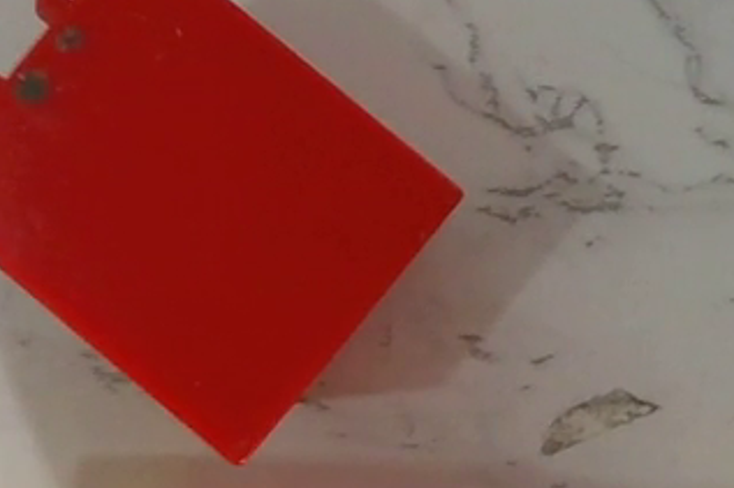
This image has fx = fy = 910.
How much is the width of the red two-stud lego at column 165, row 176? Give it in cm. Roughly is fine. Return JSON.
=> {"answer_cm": 4}
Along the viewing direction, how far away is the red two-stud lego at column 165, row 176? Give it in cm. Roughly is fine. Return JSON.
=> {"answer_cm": 8}
